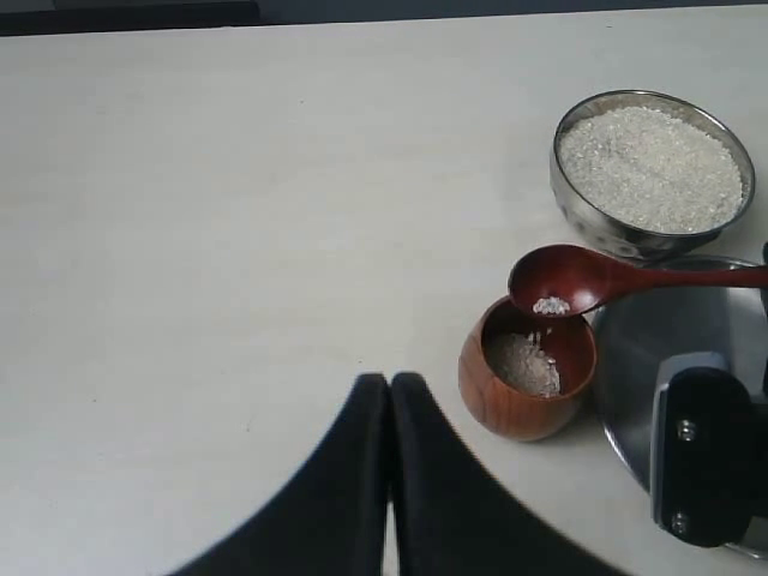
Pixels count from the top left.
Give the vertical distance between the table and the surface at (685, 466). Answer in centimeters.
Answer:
About 11.9 cm
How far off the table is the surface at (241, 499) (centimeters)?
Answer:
About 0.0 cm
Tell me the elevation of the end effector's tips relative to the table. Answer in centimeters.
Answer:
About 25.7 cm
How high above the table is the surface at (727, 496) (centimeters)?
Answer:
About 11.5 cm
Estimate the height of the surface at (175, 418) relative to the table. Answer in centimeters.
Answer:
About 0.0 cm
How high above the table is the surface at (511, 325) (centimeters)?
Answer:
About 3.6 cm
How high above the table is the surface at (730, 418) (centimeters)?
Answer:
About 13.9 cm
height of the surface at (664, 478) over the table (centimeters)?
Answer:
About 11.2 cm
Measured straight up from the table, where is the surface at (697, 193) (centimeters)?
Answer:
About 5.7 cm
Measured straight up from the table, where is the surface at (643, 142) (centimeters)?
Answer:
About 5.3 cm
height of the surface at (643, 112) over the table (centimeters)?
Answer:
About 5.5 cm
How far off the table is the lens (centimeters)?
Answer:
About 37.4 cm
